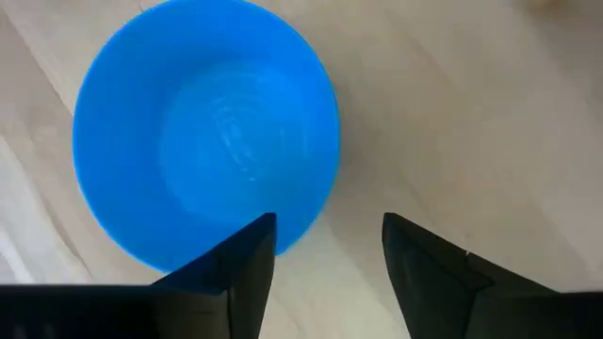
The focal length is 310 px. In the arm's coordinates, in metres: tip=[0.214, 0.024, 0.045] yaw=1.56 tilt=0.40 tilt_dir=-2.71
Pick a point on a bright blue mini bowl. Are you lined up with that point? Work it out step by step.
Bright blue mini bowl: at (205, 125)
Going straight down, the gripper lands at: (342, 208)
Offset right in the picture ≈ -0.075 m
Offset up in the picture ≈ 0.046 m
Picture right, in the arm's axes = (cos(yaw), sin(yaw)) = (cos(1.56), sin(1.56)) = (0.011, 1.000)
Picture up, in the arm's axes = (-sin(yaw), cos(yaw)) = (-1.000, 0.011)
Move = offset right · picture right + offset up · picture up = -0.075 · (0.011, 1.000) + 0.046 · (-1.000, 0.011) = (-0.047, -0.074) m
New position = tip + move = (0.214, 0.024) + (-0.047, -0.074) = (0.167, -0.050) m
Length of the move = √((-0.047)² + (-0.074)²) = 0.088 m
Lined up (within 0.02 m)? 0.088 ≥ 0.02, so no
